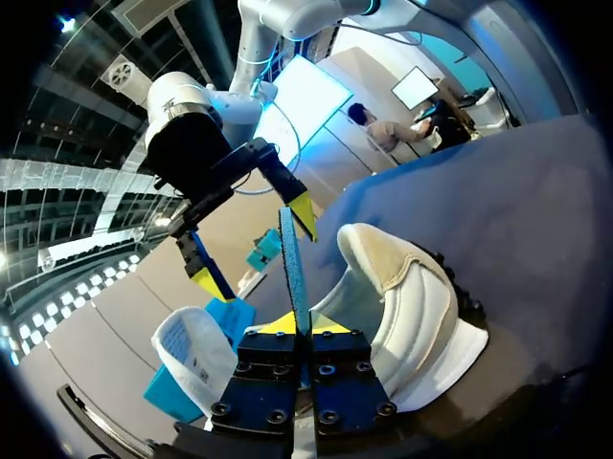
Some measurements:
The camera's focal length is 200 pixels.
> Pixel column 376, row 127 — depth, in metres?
1.54 m
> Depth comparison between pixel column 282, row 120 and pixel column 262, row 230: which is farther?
Pixel column 262, row 230
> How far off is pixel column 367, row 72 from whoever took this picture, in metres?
1.89 m
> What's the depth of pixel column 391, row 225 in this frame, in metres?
0.34 m
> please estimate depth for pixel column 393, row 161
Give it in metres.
1.78 m
